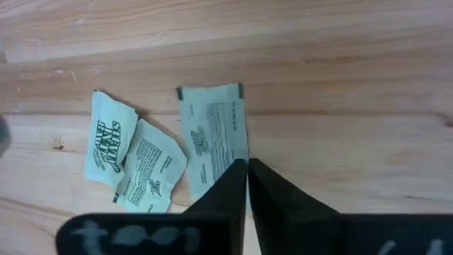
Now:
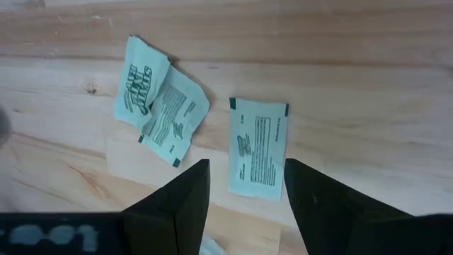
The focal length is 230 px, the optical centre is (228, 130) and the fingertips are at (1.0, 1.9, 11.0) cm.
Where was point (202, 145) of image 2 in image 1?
[182, 203]
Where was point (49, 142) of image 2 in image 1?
[14, 201]
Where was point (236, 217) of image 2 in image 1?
out of view
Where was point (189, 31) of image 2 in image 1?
[156, 82]
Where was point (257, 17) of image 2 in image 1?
[224, 66]
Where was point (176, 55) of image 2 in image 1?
[144, 108]
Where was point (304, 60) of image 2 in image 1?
[280, 111]
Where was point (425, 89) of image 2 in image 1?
[416, 138]
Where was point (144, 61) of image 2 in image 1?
[111, 116]
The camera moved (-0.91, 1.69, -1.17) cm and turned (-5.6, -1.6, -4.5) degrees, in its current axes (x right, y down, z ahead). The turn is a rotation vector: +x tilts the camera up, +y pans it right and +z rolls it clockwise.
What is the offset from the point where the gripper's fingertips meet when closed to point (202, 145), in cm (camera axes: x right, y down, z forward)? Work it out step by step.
In image 1: (182, 203)
Lens distortion: small
Without the rotation = (182, 203) rotated by (5.6, 1.6, 4.5) degrees = (185, 175)
Parallax in y = 175 - 145 = 30 px
Pixels from centre = 175 - 130 = 45 px
Depth = (focal length * move down - pixels from centre * move ahead) / parallax = (230 * 1.69 - 45 * (-1.17)) / 30 = (388.7 - (-52.65)) / 30 = 441.35 / 30 = 14.7 cm
Right of the camera = (x - centre x) * depth / focal length = (202 - 228) * 14.7 / 230 = -1.7 cm
Down from the camera = (y - centre y) * depth / focal length = (145 - 130) * 14.7 / 230 = 1.0 cm
Offset = (right, down, depth) - fingertips = (-1.7, 1.0, 14.7) - (1.0, 1.9, 11.0) = (-2.7, -0.9, 3.7) cm
If I closed now, would that point be between the fingertips? no
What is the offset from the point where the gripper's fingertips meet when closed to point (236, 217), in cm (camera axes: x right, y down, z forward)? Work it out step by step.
In image 1: out of view, so can't triangulate
Depth by eye ≈ 15.6 cm
Right of the camera = (x - centre x) * depth / focal length = (236 - 228) * 15.6 / 230 = 0.5 cm
Down from the camera = (y - centre y) * depth / focal length = (217 - 130) * 15.6 / 230 = 5.9 cm
Offset = (right, down, depth) - fingertips = (0.5, 5.9, 15.6) - (1.0, 1.9, 11.0) = (-0.5, 4.0, 4.6) cm
If I closed now, would that point be between the fingertips? no
